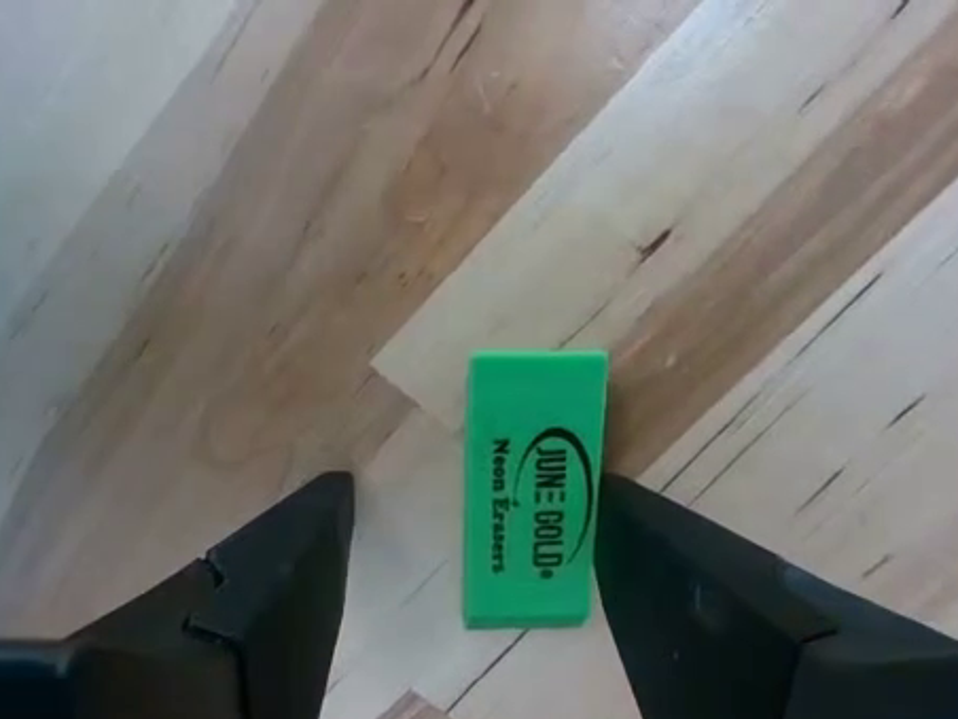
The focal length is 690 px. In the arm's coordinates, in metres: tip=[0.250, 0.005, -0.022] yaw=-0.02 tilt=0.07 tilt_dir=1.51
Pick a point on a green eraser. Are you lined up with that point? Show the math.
Green eraser: at (537, 391)
Spot straight below the gripper: (481, 507)
Gap right in the image ≈ 0.007 m
Gap up in the image ≈ 0.022 m
Image right, in the arm's axes = (cos(yaw), sin(yaw)) = (cos(-0.02), sin(-0.02)) = (1.000, -0.020)
Image up, in the arm's axes = (-sin(yaw), cos(yaw)) = (0.020, 1.000)
Move = gap right × image right + gap up × image up = 0.007 × (1.000, -0.020) + 0.022 × (0.020, 1.000) = (0.007, 0.022) m
Goal = tip + move = (0.250, 0.005) + (0.007, 0.022) = (0.257, 0.027) m
Length of the move = √(0.007² + 0.022²) = 0.023 m
Lined up (within 0.02 m)? 0.023 ≥ 0.02, so no
